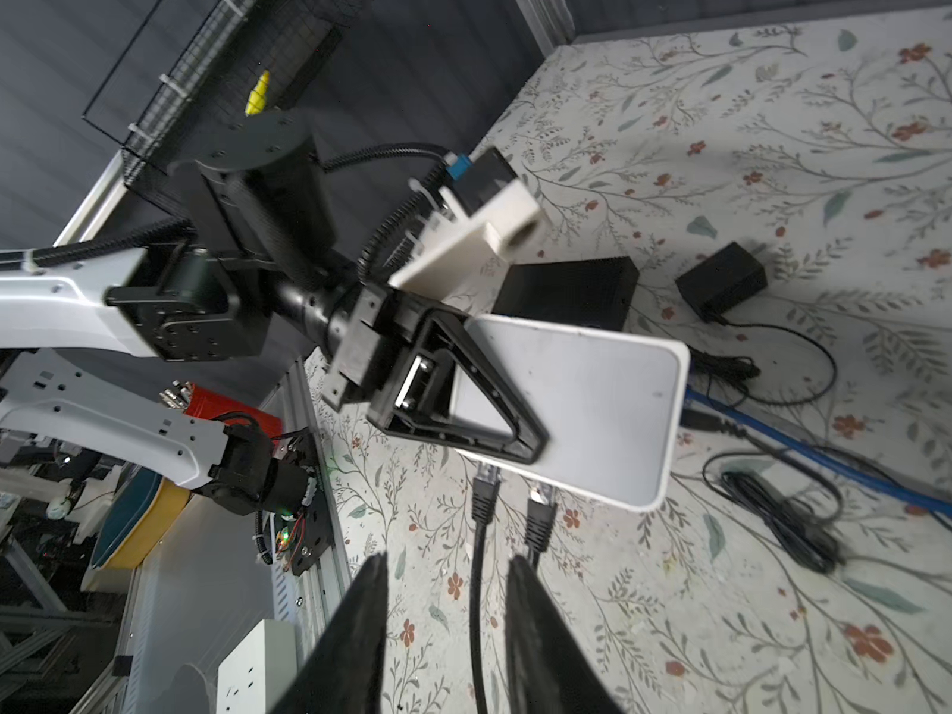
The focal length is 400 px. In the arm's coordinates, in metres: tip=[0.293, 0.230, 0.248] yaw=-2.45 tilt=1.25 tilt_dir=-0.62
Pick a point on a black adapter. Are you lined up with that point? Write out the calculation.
Black adapter: pixel (730, 276)
Going straight down, the gripper lands at: (681, 651)
Offset right in the image ≈ 0.116 m
Offset up in the image ≈ 0.206 m
Image right, in the arm's axes = (cos(yaw), sin(yaw)) = (cos(-2.45), sin(-2.45)) = (-0.770, -0.638)
Image up, in the arm's axes = (-sin(yaw), cos(yaw)) = (0.638, -0.770)
Move = offset right · image right + offset up · image up = 0.116 · (-0.770, -0.638) + 0.206 · (0.638, -0.770) = (0.042, -0.233) m
Target = tip + move = (0.293, 0.230) + (0.042, -0.233) = (0.335, -0.003) m
Distance to move = √(0.042² + (-0.233)²) = 0.237 m
Lined up (within 0.02 m)? 0.237 ≥ 0.02, so no
